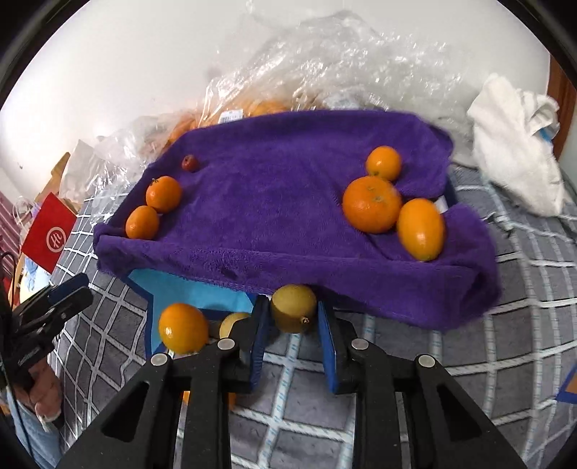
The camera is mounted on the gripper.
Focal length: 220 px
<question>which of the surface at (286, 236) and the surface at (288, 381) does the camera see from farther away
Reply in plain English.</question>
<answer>the surface at (286, 236)</answer>
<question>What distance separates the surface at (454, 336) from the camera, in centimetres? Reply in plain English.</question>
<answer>The camera is 10.0 centimeters from the surface at (454, 336).</answer>
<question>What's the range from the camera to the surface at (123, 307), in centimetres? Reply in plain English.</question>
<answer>It's 16.2 centimeters away.</answer>
